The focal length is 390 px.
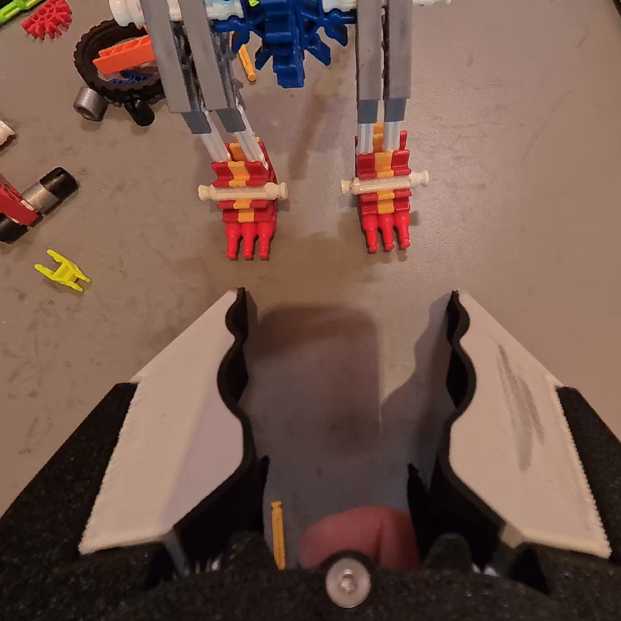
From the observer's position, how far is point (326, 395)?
14.5 centimetres

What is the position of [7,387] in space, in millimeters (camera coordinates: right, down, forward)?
(-115, 31, 163)

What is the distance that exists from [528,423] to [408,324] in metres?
0.075

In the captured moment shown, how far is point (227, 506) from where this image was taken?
6.7 cm

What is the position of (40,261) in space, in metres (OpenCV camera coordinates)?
(-0.109, -0.019, 0.176)

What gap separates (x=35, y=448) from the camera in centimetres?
15.5

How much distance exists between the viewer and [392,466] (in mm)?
135

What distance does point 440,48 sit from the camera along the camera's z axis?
178 mm

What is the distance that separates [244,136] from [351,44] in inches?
3.56

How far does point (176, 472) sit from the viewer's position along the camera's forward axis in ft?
0.234

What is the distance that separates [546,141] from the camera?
15.9 cm

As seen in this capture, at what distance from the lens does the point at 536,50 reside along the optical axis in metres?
0.171

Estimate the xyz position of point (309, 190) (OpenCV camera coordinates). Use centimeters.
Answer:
(0.2, -5.0, 16.8)

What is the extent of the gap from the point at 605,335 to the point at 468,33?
0.481 feet

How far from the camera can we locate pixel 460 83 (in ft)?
0.564
